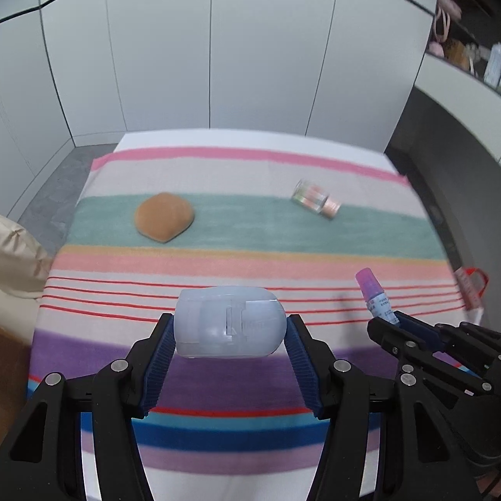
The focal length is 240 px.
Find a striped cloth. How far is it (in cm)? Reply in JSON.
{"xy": [229, 430], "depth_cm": 15.8}
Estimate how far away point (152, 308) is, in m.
0.21
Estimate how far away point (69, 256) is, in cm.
23.5
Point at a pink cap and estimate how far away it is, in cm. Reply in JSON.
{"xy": [371, 288], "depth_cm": 16.9}
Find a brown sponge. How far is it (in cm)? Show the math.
Position in the image: (165, 215)
Opposite edges: (139, 232), (187, 200)
Apparent size = √((187 - 139)² + (232 - 200)²) = 58 px
Actual size ≈ 6.5 cm
Depth = focal length · actual size / apparent size = 240 · 6.5 / 58 = 26.9 cm
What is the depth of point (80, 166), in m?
1.05
